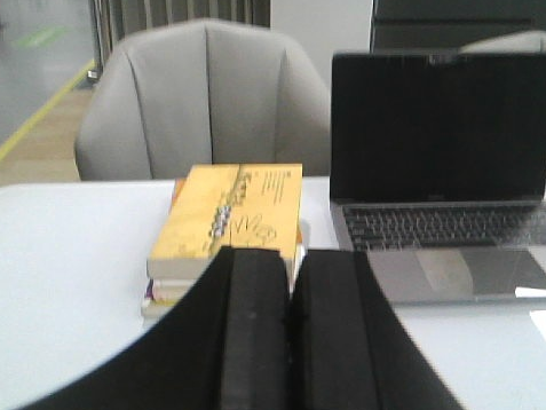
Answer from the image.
The range from the camera to the spot at (x=497, y=241) is 26.8 in.
The range from the camera to the spot at (x=237, y=66) is 42.1 in.
The range from the camera to the spot at (x=517, y=84) is 28.2 in.
The range from the camera to the spot at (x=397, y=324) is 3.6 in.
The range from the camera to the spot at (x=113, y=351) is 21.4 in.
The range from the camera to the spot at (x=115, y=212) is 30.1 in.
The camera is separated from the spot at (x=539, y=357) by 20.8 in.
The estimated distance from the spot at (x=497, y=241) to the spot at (x=539, y=357) is 7.1 in.
